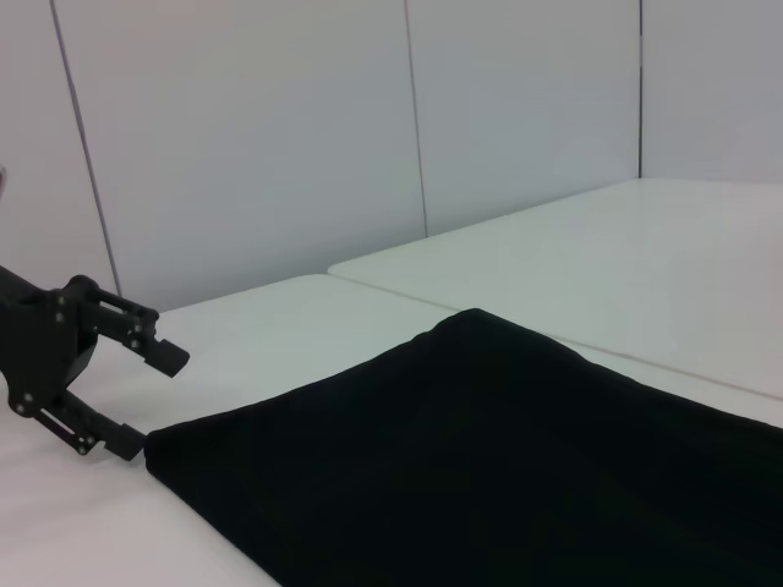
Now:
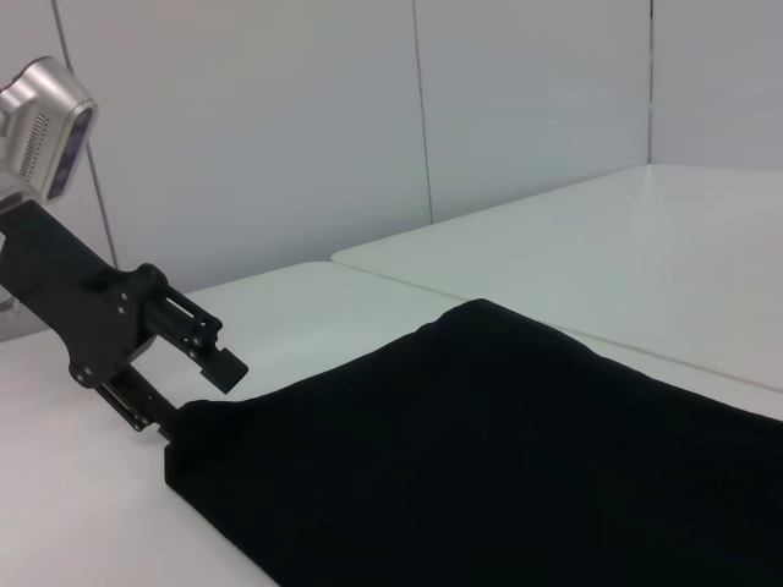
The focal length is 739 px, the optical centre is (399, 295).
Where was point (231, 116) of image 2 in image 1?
[228, 132]
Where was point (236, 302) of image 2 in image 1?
[233, 314]
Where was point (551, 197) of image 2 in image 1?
[545, 210]
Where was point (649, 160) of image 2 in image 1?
[639, 174]
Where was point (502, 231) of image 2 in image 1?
[496, 243]
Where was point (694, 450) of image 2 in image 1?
[683, 453]
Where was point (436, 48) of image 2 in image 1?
[430, 64]
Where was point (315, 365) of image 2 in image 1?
[311, 374]
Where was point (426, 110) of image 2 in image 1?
[420, 125]
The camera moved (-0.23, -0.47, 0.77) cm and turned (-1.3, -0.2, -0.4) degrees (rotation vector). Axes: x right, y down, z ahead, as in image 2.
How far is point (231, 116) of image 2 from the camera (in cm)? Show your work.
Match in image 1: (228, 132)
Lens distortion: small
Corrected for the turn = (228, 132) rotated by (1.3, 0.2, 0.4) degrees = (231, 113)
Disparity in y = 113 − 116 = -3 px, too small to triangulate
Depth ≈ 79.2 cm
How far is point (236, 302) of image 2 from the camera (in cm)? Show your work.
Match in image 1: (233, 314)
Lens distortion: small
Corrected for the turn = (233, 314) rotated by (1.3, 0.2, 0.4) degrees = (236, 296)
Disparity in y = 296 − 302 = -6 px, too small to triangulate
Depth ≈ 70.2 cm
